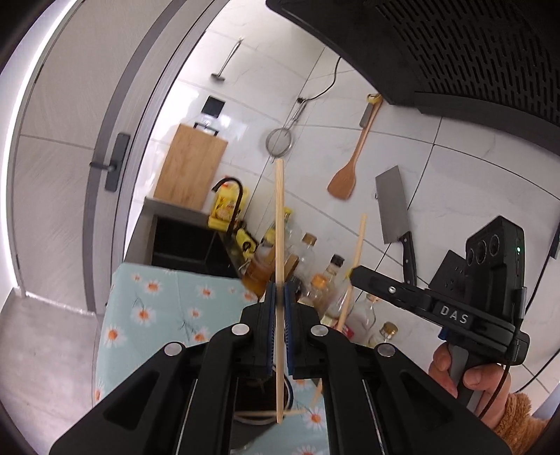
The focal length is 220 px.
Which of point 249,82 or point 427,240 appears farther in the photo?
point 249,82

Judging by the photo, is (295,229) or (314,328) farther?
(295,229)

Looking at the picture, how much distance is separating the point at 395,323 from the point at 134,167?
1.12 m

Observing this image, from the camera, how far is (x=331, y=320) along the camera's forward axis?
18.68 inches

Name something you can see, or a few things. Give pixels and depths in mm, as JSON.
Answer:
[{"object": "wooden spatula", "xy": [345, 175], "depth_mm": 611}]

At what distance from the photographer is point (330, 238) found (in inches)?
24.63

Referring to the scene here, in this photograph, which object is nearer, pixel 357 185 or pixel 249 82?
pixel 357 185

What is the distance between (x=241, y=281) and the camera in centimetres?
70.1

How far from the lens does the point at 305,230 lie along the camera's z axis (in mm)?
726

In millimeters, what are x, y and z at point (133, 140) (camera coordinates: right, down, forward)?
(-669, -423, 739)

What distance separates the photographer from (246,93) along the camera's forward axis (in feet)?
2.81

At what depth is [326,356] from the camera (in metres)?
0.07

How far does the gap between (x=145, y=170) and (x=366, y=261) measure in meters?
0.97

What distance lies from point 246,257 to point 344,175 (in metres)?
0.47

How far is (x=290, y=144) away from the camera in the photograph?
0.89 m

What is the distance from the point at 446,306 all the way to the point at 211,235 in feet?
3.33

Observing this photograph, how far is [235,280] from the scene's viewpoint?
0.69 metres

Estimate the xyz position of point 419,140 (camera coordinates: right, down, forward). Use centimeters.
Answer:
(34.7, -23.6, 42.8)
